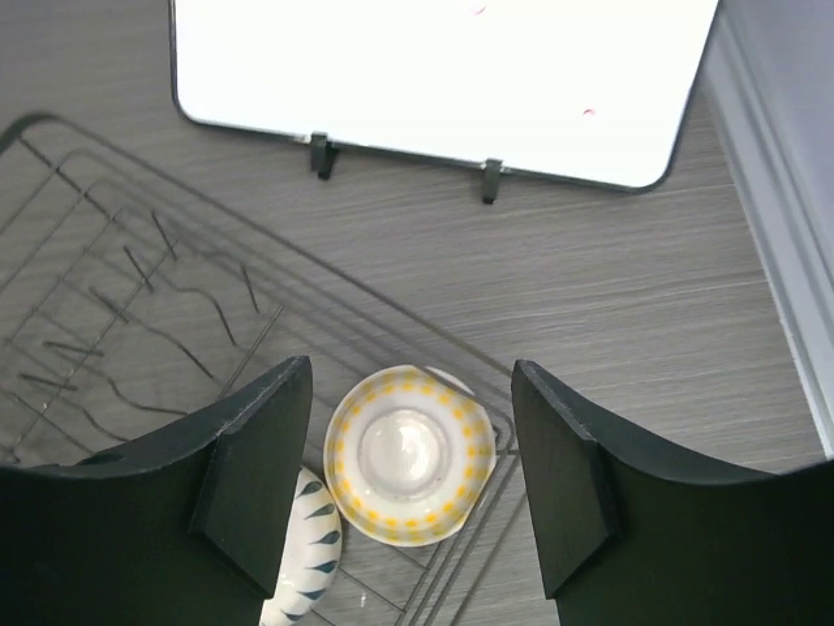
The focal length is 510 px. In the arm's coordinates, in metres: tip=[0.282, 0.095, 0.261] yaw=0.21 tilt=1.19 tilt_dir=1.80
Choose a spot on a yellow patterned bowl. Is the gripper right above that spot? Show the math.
Yellow patterned bowl: at (409, 444)
Spot straight below the gripper: (428, 428)
Gap right in the picture ≈ -0.012 m
Gap up in the picture ≈ -0.009 m
Picture right, in the arm's axes = (cos(yaw), sin(yaw)) = (cos(0.21), sin(0.21)) = (0.978, 0.208)
Picture up, in the arm's axes = (-sin(yaw), cos(yaw)) = (-0.208, 0.978)
Move = gap right · picture right + gap up · picture up = -0.012 · (0.978, 0.208) + (-0.009) · (-0.208, 0.978) = (-0.010, -0.011) m
New position = tip + move = (0.282, 0.095) + (-0.010, -0.011) = (0.272, 0.084) m
Distance to move = √((-0.010)² + (-0.011)²) = 0.015 m
Lined up (within 0.02 m)? 0.015 < 0.02, so yes
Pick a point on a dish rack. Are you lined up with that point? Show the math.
Dish rack: at (149, 299)
Spot straight below the gripper: (428, 428)
Gap right in the picture ≈ -0.234 m
Gap up in the picture ≈ 0.111 m
Picture right, in the arm's axes = (cos(yaw), sin(yaw)) = (cos(0.21), sin(0.21)) = (0.978, 0.208)
Picture up, in the arm's axes = (-sin(yaw), cos(yaw)) = (-0.208, 0.978)
Move = gap right · picture right + gap up · picture up = -0.234 · (0.978, 0.208) + 0.111 · (-0.208, 0.978) = (-0.252, 0.060) m
New position = tip + move = (0.282, 0.095) + (-0.252, 0.060) = (0.030, 0.155) m
Distance to move = √((-0.252)² + 0.060²) = 0.259 m
Lined up (within 0.02 m)? 0.259 ≥ 0.02, so no
